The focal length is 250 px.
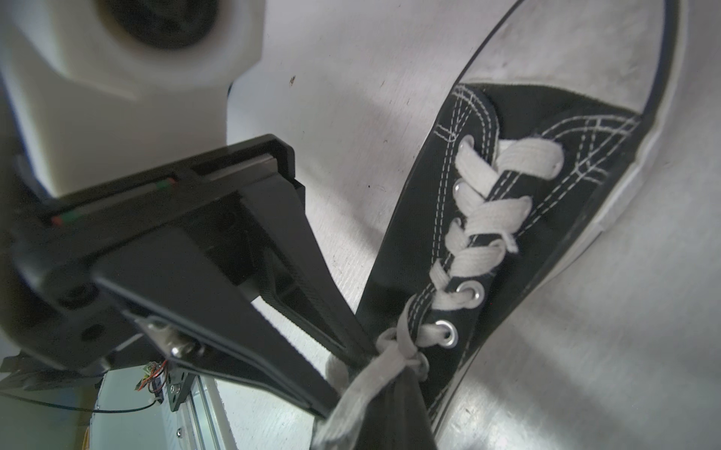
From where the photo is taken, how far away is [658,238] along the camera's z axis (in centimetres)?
9.1

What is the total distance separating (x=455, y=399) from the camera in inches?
4.98

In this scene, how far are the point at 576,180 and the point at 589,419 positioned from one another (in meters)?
0.09

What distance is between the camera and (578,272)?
4.08 inches

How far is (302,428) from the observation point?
18.9 centimetres

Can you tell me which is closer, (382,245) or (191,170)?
(191,170)

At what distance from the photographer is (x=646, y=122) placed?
0.07 m

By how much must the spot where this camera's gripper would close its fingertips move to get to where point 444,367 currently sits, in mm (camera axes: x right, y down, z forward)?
(23, -3, 2)

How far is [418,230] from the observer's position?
123 mm

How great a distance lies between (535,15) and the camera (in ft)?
0.32

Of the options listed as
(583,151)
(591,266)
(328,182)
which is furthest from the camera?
(328,182)

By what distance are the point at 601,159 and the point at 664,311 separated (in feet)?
0.19

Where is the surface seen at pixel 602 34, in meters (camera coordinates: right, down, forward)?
(0.076, -0.060, 0.082)

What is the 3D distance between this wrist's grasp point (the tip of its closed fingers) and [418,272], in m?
0.05

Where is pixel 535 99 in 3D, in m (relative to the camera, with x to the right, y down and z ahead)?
(0.058, -0.043, 0.088)

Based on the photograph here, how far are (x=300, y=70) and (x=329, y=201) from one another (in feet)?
0.50

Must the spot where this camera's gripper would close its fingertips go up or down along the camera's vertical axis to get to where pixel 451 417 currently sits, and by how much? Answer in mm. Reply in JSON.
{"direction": "down", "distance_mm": 36}

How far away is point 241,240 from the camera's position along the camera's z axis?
10.9 centimetres

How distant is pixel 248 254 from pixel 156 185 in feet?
0.14

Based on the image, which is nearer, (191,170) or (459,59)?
(191,170)

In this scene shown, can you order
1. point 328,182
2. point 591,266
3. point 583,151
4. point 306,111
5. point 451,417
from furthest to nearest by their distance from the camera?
point 306,111 → point 328,182 → point 451,417 → point 591,266 → point 583,151

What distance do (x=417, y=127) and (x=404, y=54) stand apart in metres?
0.06

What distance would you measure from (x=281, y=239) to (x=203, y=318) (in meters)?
0.03

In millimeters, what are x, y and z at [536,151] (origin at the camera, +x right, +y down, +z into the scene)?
(54, -25, 83)

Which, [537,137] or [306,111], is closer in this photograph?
[537,137]

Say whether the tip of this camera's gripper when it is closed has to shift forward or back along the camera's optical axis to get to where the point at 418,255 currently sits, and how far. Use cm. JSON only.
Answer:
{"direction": "forward", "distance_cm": 2.8}

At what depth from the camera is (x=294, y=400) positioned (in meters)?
0.09
